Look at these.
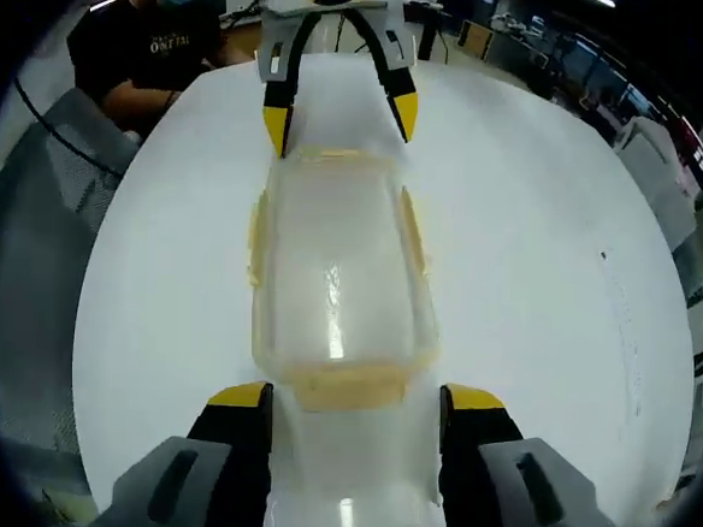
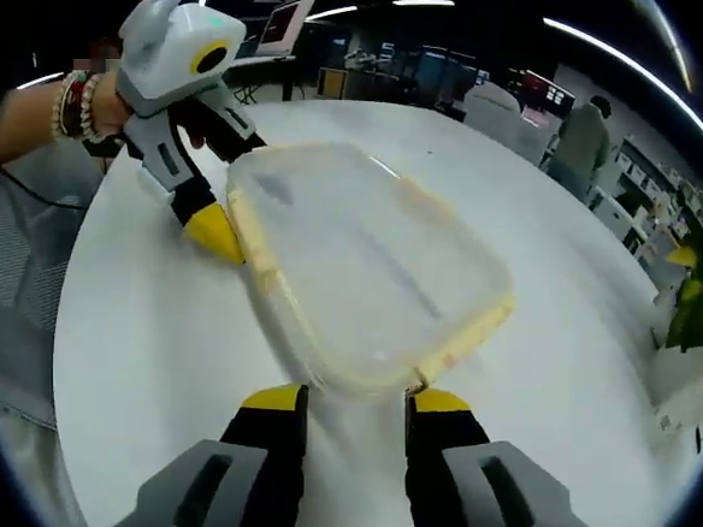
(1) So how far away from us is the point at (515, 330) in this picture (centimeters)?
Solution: about 18 centimeters
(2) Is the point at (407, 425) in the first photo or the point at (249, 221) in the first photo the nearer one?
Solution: the point at (407, 425) in the first photo
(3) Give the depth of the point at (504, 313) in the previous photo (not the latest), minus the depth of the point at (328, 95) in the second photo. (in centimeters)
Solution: -424 centimeters
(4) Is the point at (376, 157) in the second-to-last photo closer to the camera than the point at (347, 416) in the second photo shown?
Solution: nope
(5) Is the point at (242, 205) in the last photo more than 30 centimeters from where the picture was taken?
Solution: nope
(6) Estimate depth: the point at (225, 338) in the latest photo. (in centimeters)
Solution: about 14 centimeters
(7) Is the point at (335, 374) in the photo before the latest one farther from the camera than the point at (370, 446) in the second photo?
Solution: yep
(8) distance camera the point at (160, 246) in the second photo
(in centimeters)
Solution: about 18 centimeters
